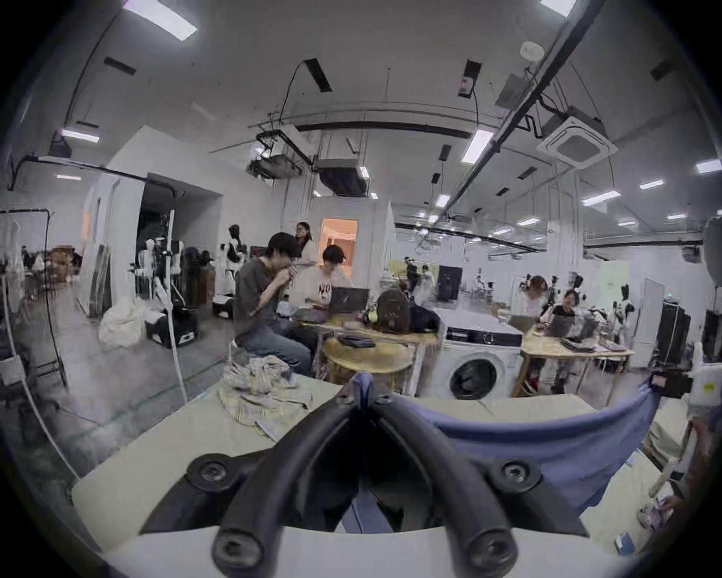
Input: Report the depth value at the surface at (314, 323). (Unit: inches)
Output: 54.2in
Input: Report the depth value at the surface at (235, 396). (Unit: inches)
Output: 25.5in
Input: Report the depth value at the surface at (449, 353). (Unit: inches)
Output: 49.0in
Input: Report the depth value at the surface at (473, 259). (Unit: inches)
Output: 271.3in
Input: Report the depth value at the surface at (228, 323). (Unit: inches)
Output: 117.9in
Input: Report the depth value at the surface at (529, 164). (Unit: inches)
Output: 182.6in
